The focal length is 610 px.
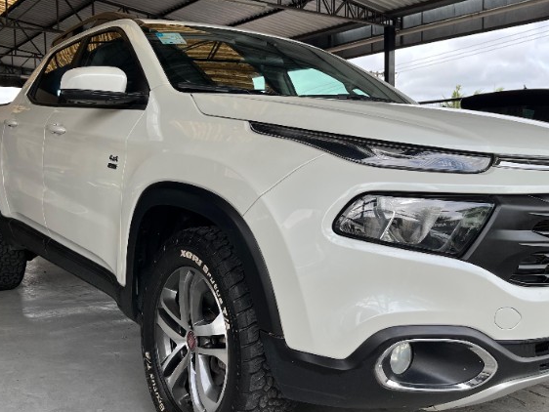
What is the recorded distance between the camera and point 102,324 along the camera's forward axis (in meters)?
3.50

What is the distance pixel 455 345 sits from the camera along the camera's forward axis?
1541 mm

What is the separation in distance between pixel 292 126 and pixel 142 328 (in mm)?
968

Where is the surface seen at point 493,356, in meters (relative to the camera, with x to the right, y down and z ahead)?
(0.55, 0.38, 1.53)

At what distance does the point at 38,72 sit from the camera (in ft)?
11.7

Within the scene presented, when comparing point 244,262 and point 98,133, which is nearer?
point 244,262

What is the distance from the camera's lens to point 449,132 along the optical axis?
1.66m

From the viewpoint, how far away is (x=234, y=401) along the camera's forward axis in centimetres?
178

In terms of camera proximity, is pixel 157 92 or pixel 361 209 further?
pixel 157 92

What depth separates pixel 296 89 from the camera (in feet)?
8.03

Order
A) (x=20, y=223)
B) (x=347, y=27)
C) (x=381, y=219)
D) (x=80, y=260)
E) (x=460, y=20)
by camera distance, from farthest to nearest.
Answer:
1. (x=347, y=27)
2. (x=460, y=20)
3. (x=20, y=223)
4. (x=80, y=260)
5. (x=381, y=219)

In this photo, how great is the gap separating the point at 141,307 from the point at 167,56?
96 cm

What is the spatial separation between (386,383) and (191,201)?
79 cm

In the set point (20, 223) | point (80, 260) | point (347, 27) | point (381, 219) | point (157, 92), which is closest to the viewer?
point (381, 219)

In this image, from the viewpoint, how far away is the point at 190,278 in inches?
79.4

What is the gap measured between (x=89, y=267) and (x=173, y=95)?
0.90m

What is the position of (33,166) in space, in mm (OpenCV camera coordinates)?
(-1187, -199, 3122)

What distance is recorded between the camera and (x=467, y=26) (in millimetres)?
14212

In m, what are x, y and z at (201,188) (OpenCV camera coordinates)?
(-0.22, -0.05, 1.89)

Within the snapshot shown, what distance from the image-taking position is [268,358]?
170cm

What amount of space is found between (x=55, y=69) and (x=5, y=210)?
2.78 ft

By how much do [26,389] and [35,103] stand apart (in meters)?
1.52

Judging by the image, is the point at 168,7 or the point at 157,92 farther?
the point at 168,7
